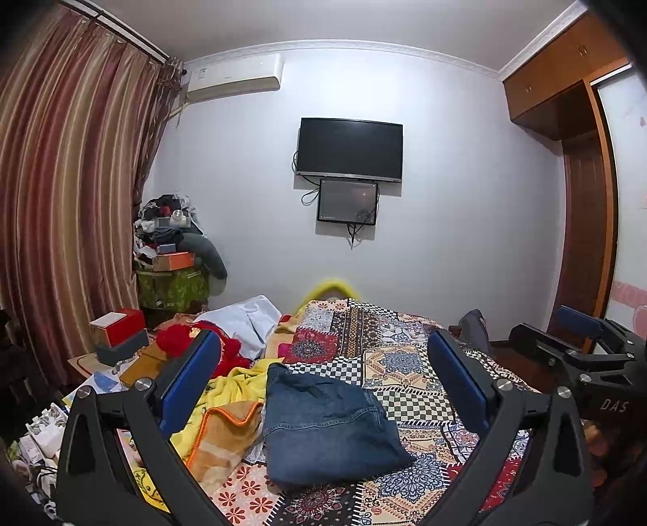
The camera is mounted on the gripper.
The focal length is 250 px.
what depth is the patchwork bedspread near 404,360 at roughly 0.654 m
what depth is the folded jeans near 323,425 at roughly 0.384 m
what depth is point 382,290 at roughly 1.807 m
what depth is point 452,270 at roughly 1.732 m
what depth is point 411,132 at roughly 1.609 m
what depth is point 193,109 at roughly 1.718 m
